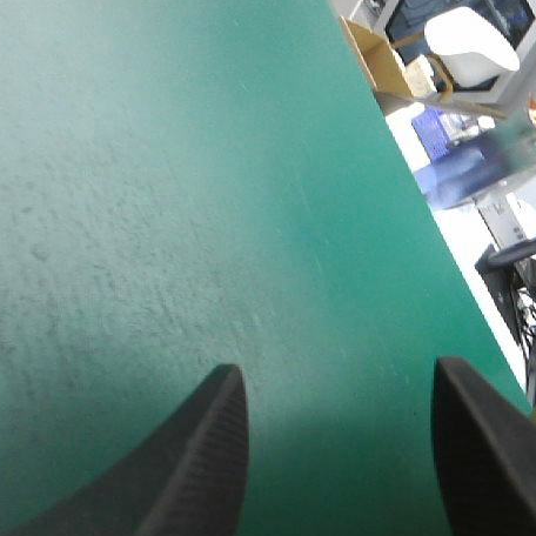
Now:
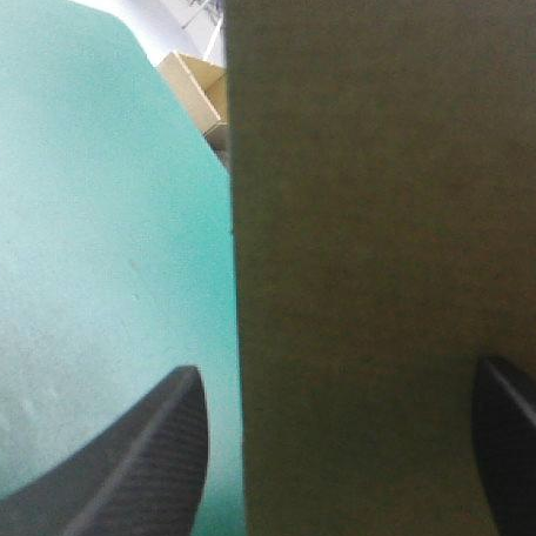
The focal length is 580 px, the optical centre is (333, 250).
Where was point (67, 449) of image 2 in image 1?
[286, 369]
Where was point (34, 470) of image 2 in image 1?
[265, 381]
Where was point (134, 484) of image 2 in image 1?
on the gripper
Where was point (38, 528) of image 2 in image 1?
on the gripper
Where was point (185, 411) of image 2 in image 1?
on the gripper
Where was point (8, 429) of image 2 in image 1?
[248, 342]
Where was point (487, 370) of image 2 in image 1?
on the gripper
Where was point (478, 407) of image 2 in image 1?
on the gripper
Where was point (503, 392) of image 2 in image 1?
on the gripper
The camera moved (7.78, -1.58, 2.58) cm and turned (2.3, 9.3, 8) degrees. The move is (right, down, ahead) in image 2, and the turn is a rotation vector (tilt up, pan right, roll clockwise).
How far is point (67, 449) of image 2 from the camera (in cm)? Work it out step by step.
Same point in image 1: (286, 369)
Lens distortion: small
Corrected for the turn = (286, 369) rotated by (-2.3, -9.3, -8) degrees = (208, 409)
Disparity in x = 208 - 67 = 141 px
Pixels from centre = 208 - 333 = -125 px
Depth = (focal length * move right - pixels from centre * move ahead) / disparity = (580 * 7.78 - (-125) * 2.58) / 141 = (4512.4 - (-322.5)) / 141 = 4834.9 / 141 = 34.3 cm
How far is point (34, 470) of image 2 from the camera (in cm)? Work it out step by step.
Same point in image 1: (265, 381)
Lens distortion: small
Corrected for the turn = (265, 381) rotated by (-2.3, -9.3, -8) degrees = (188, 425)
Disparity in x = 188 - 34 = 154 px
Pixels from centre = 188 - 333 = -145 px
Depth = (focal length * move right - pixels from centre * move ahead) / disparity = (580 * 7.78 - (-145) * 2.58) / 154 = (4512.4 - (-374.1)) / 154 = 4886.5 / 154 = 31.7 cm
